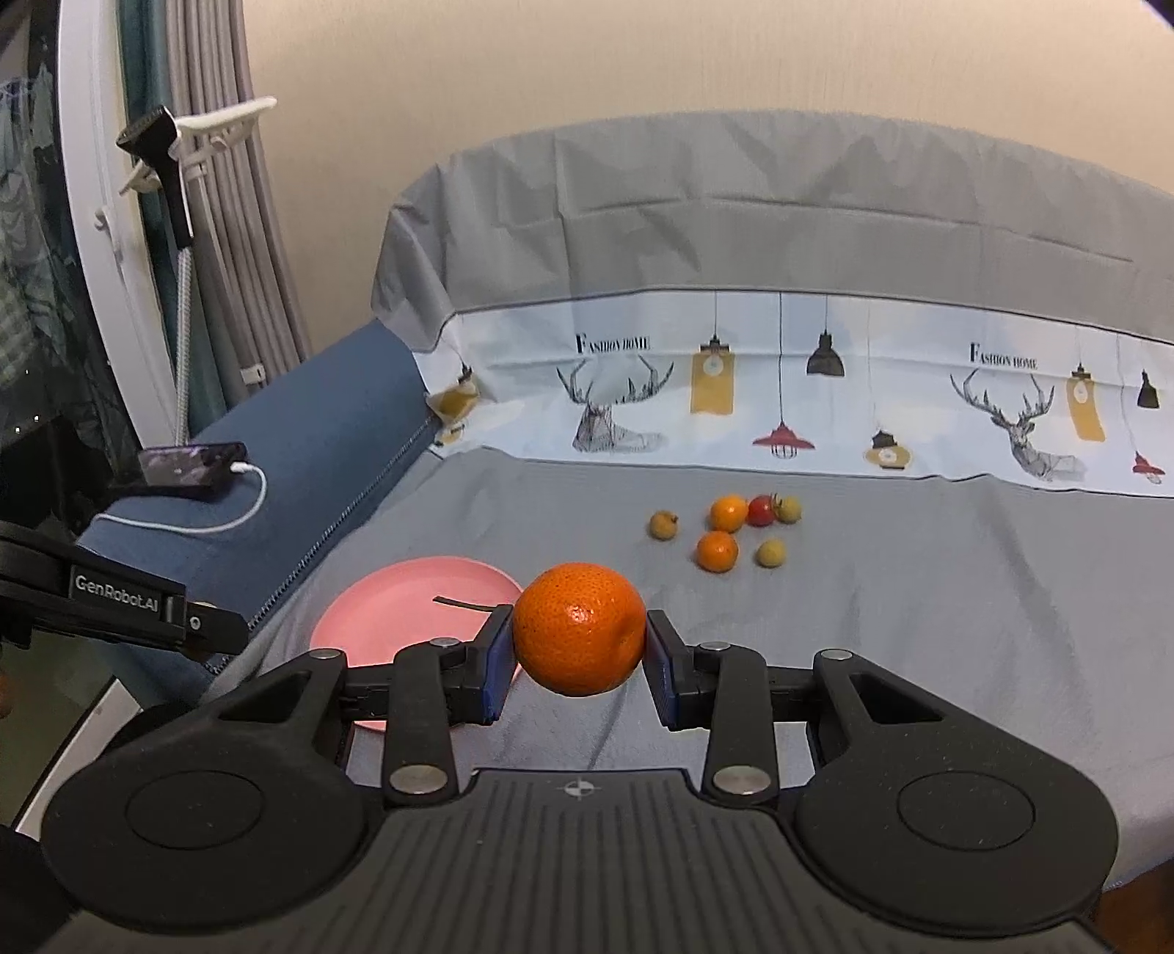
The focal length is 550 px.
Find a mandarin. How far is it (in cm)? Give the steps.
Pixel: (580, 617)
Endpoints: (579, 563), (579, 696)
Size in pixels = 696 - 563 = 133 px
Actual size ≈ 3.2 cm
Depth = focal length × actual size / size in pixels = 550 × 3.2 / 133 = 13.2 cm
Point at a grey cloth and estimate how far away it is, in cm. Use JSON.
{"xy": [1021, 604], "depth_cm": 37.8}
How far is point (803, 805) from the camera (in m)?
0.05
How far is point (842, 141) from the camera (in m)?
0.60
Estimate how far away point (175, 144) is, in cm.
54.7
